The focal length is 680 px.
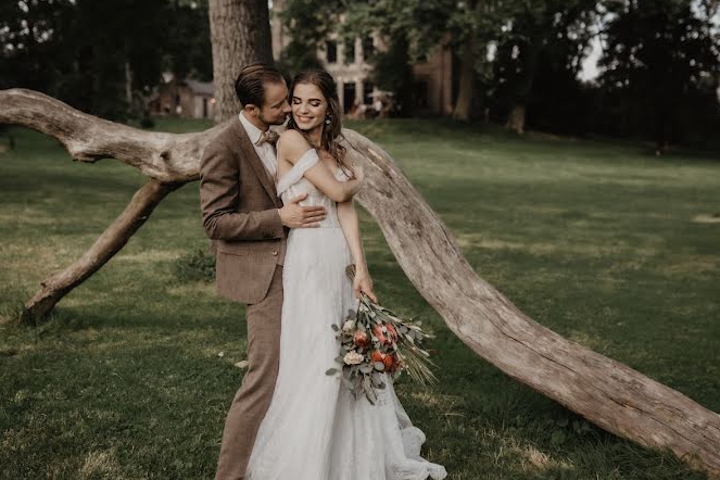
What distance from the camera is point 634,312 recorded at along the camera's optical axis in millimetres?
8343

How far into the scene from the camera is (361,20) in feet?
110

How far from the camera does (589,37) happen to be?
44.1m

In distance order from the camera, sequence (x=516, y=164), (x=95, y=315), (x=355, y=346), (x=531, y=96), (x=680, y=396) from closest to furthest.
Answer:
(x=355, y=346) < (x=680, y=396) < (x=95, y=315) < (x=516, y=164) < (x=531, y=96)

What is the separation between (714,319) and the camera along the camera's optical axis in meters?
8.14

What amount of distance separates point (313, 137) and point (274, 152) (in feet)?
1.01

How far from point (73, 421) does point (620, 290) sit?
283 inches

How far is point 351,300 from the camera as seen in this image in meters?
3.70

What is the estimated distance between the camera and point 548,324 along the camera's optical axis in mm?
7750

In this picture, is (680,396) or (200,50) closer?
(680,396)

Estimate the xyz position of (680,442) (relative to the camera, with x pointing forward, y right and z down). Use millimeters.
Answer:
(4032, 1879, 1186)

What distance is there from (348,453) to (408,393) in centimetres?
189

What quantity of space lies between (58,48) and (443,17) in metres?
21.1

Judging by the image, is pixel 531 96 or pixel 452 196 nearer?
pixel 452 196

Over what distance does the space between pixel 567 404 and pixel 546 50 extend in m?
38.6

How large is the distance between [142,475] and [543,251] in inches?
355

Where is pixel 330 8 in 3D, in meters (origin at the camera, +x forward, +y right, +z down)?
(38.97, -1.70, -13.45)

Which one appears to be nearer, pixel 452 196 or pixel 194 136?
pixel 194 136

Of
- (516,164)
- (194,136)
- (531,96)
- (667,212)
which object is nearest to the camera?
(194,136)

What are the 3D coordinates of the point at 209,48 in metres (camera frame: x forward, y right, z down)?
(50.16, -11.24, -14.27)

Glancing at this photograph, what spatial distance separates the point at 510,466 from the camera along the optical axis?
4.32 m

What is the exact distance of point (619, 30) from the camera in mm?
43614

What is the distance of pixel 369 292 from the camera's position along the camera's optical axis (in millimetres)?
3628
